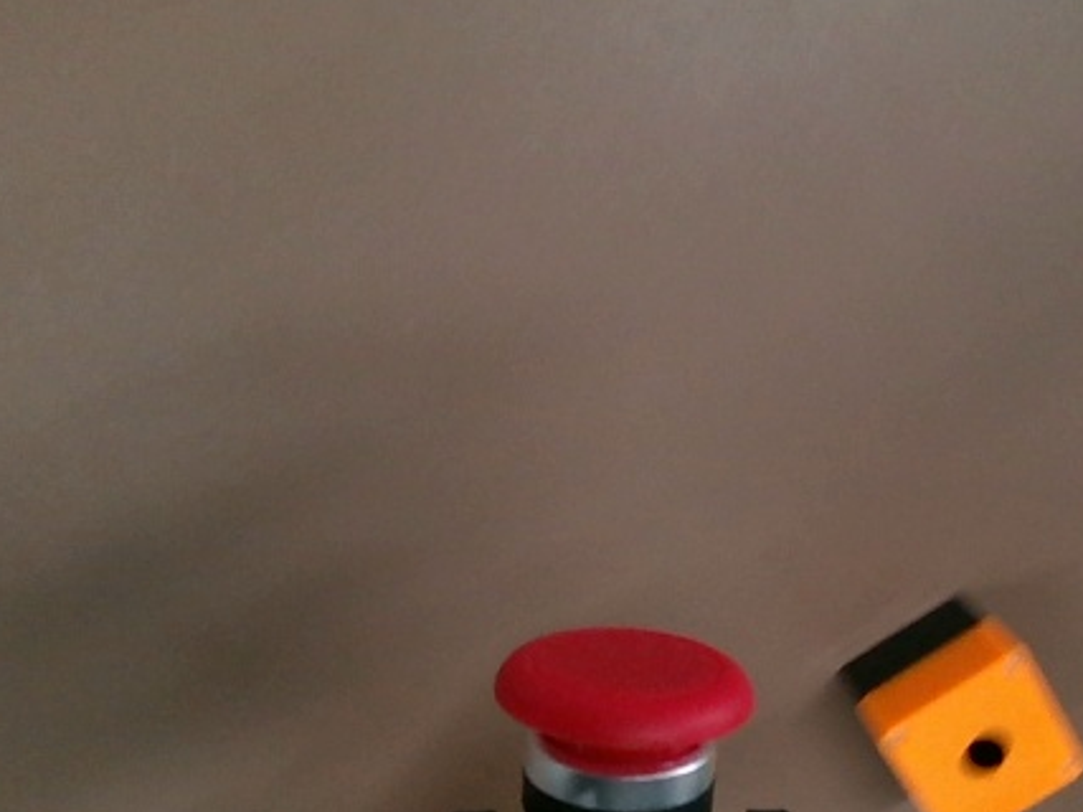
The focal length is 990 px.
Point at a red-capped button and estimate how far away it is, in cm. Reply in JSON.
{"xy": [622, 701], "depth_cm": 13.4}
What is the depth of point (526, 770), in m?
0.142
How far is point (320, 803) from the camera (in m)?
0.464
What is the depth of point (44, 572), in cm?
41.1
